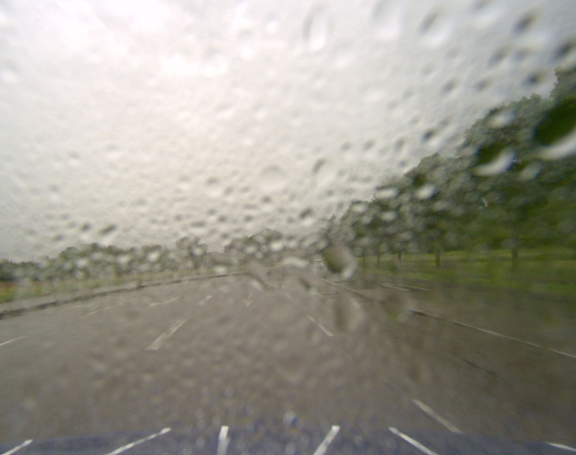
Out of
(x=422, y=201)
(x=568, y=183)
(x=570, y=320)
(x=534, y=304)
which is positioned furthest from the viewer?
(x=422, y=201)

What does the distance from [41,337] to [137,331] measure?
90.1 inches

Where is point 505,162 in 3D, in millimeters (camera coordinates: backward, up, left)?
(-26613, 4206, -14410)

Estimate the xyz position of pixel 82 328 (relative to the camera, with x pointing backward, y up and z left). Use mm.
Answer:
(-7659, -2674, 5490)

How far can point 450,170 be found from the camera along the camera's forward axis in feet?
114

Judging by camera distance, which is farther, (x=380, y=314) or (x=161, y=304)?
(x=161, y=304)

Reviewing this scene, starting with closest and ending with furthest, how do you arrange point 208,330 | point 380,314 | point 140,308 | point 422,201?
1. point 208,330
2. point 380,314
3. point 140,308
4. point 422,201

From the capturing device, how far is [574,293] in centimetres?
1372

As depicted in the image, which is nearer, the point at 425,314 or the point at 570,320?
the point at 425,314

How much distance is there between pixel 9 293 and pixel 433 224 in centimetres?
3542

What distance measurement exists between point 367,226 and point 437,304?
134 feet

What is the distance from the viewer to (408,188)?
36371 mm

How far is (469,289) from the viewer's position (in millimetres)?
18431

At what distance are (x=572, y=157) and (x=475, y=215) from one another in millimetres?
16633

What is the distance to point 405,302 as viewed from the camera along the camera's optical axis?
1266cm

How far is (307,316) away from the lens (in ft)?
31.2

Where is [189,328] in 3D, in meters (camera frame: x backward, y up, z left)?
(-7.63, -2.50, 2.49)

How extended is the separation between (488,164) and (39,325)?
27733mm

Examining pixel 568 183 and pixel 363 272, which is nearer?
pixel 568 183

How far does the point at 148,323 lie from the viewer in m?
8.29

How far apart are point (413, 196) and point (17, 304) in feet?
113

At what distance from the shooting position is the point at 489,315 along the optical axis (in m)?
10.3

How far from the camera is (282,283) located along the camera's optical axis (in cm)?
2145
